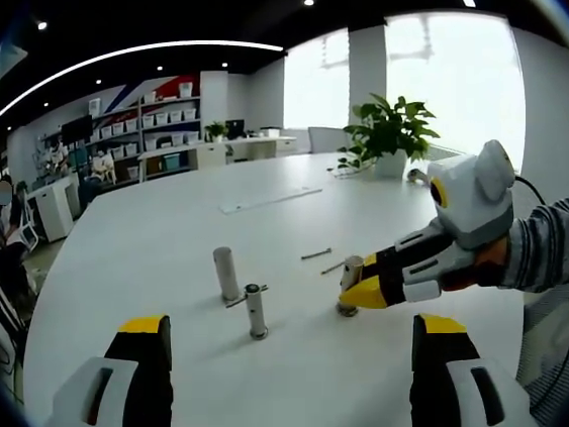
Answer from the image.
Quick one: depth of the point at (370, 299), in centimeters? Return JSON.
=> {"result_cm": 16.9}
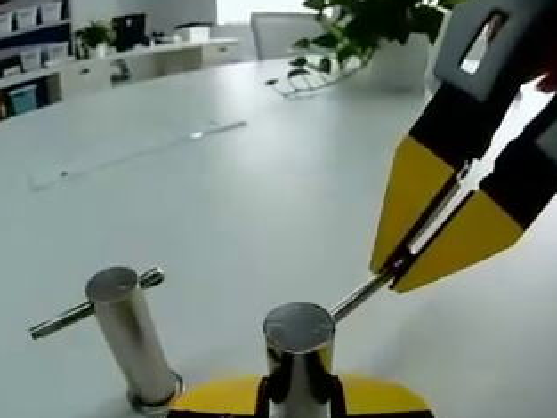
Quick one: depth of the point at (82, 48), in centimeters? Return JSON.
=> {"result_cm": 280.9}
